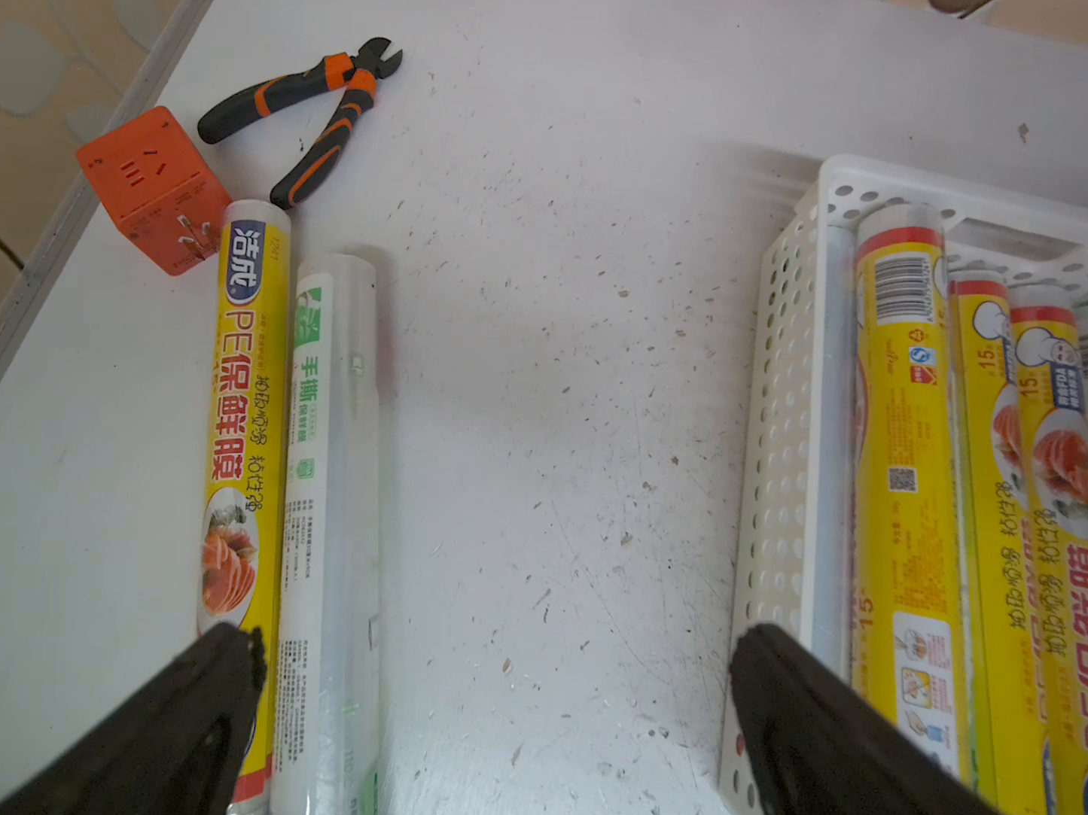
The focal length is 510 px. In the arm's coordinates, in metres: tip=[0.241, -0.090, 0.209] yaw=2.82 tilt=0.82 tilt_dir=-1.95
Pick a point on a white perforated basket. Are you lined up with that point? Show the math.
White perforated basket: at (797, 405)
Going straight down, the gripper lands at: (472, 590)
Offset right in the image ≈ 0.166 m
Offset up in the image ≈ 0.087 m
Image right, in the arm's axes = (cos(yaw), sin(yaw)) = (cos(2.82), sin(2.82)) = (-0.949, 0.316)
Image up, in the arm's axes = (-sin(yaw), cos(yaw)) = (-0.316, -0.949)
Move = offset right × image right + offset up × image up = 0.166 × (-0.949, 0.316) + 0.087 × (-0.316, -0.949) = (-0.185, -0.030) m
New position = tip + move = (0.241, -0.090) + (-0.185, -0.030) = (0.056, -0.120) m
Distance to move = √((-0.185)² + (-0.030)²) = 0.187 m
Lined up (within 0.02 m)? 0.187 ≥ 0.02, so no
